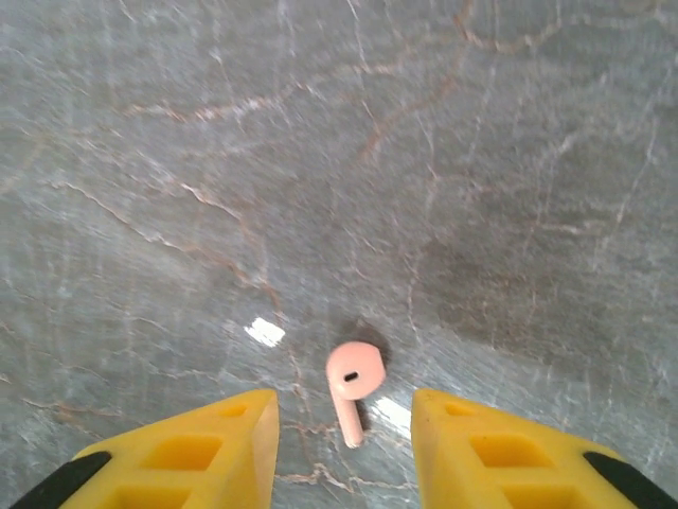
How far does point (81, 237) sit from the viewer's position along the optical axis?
158 millimetres

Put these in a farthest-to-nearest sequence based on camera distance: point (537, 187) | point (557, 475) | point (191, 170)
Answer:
point (191, 170) > point (537, 187) > point (557, 475)

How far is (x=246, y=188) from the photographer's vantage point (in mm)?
128

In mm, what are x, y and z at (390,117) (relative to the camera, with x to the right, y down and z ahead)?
(12, -35, 108)

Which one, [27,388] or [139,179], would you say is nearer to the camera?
[139,179]

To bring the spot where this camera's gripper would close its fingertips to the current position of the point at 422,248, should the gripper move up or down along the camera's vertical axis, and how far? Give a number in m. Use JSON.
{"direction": "up", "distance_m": 0.036}

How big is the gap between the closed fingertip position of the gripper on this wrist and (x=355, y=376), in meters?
0.024

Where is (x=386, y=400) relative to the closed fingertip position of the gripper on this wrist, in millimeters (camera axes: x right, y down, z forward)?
(12, 9, 29)

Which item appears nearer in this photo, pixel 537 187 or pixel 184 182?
pixel 537 187

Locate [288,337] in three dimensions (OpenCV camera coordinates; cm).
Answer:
(-1.7, 2.7, 13.1)

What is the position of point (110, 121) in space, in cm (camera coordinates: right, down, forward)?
(-8.1, -4.5, 14.3)

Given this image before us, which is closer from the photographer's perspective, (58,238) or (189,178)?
(189,178)

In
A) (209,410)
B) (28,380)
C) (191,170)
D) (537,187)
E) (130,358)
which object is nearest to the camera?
(209,410)

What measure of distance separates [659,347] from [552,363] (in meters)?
0.023

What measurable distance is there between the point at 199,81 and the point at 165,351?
0.095m

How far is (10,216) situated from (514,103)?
19.6 cm

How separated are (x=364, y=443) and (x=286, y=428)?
2.8cm

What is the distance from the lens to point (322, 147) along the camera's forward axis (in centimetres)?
11.6

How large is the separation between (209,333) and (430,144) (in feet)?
0.315

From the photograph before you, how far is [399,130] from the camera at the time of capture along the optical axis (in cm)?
10.8

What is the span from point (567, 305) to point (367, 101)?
0.238ft

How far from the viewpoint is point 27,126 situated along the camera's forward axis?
0.522 feet

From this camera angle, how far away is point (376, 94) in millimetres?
109

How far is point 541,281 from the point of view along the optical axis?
4.00 inches

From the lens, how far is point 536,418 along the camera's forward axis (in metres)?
0.108

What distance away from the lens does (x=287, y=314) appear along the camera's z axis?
0.130 metres

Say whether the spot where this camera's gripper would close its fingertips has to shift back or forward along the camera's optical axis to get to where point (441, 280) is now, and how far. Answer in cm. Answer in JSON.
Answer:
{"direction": "forward", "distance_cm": 1.7}
